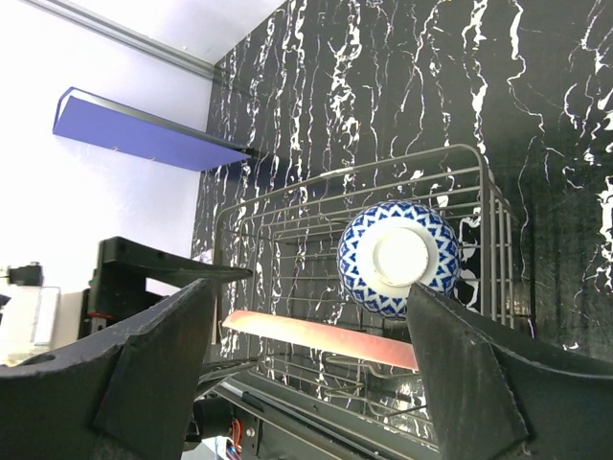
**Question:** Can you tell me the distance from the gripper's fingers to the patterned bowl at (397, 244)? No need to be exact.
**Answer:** It's 7 inches.

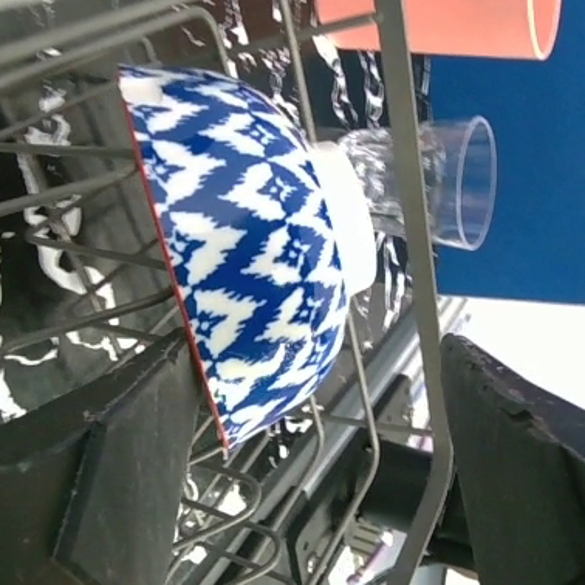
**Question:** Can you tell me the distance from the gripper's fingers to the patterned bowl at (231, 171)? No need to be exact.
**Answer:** It's 2 inches.

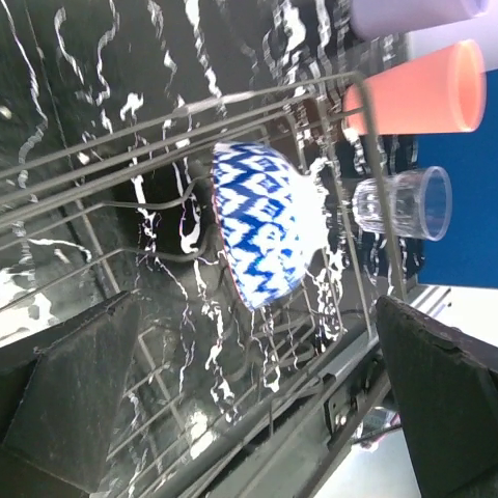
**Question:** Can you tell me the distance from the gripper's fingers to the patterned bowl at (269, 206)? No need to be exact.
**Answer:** It's 4 inches.

